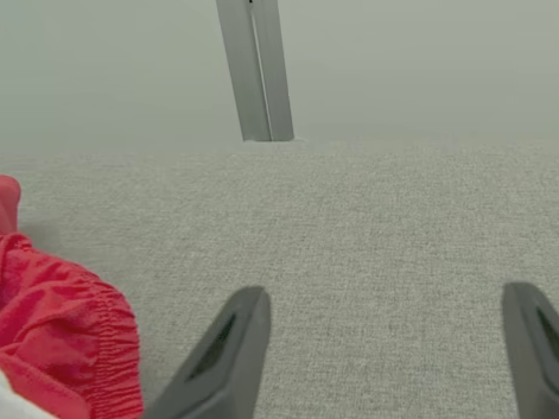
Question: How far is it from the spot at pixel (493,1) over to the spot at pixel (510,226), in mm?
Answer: 441 mm.

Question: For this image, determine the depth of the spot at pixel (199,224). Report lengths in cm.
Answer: 35.0 cm.

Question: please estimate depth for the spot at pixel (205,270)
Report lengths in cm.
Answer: 30.8 cm.

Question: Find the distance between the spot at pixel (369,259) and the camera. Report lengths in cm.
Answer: 29.7 cm.

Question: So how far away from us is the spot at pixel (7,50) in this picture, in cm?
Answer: 83.4 cm.

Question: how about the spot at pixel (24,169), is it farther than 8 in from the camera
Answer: Yep.

